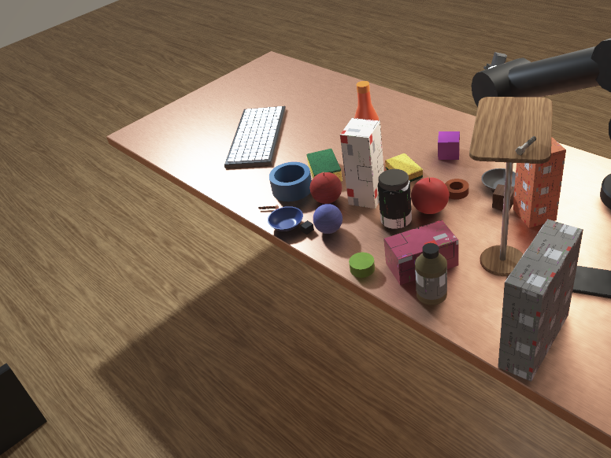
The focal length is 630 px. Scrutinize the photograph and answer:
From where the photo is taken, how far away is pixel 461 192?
4.763 feet

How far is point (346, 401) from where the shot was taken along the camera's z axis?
1.970 m

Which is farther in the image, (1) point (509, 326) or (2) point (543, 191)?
(2) point (543, 191)

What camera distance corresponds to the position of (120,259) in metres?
2.679

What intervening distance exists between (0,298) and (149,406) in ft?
3.129

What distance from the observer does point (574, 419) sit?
3.305 feet

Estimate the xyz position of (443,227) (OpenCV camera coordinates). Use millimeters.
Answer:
(281, -2, 1287)

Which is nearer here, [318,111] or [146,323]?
[318,111]

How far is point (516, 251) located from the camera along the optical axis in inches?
50.91

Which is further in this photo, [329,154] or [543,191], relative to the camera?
[329,154]

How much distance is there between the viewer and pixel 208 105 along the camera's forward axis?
6.584ft

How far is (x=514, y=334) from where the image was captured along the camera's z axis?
1016 mm

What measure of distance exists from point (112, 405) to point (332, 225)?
114.8 centimetres

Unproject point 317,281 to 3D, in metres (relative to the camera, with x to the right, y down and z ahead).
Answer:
(0.046, 0.199, 2.404)

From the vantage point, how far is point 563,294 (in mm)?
1057

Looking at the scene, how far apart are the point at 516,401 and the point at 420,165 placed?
31.89 inches

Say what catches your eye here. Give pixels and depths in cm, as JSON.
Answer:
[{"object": "box", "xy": [412, 245], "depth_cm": 126.0}, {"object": "block", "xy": [448, 145], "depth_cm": 156.3}, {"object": "jar", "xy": [394, 198], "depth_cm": 135.3}, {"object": "ball", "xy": [327, 219], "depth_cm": 138.9}]

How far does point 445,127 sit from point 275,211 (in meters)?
0.549
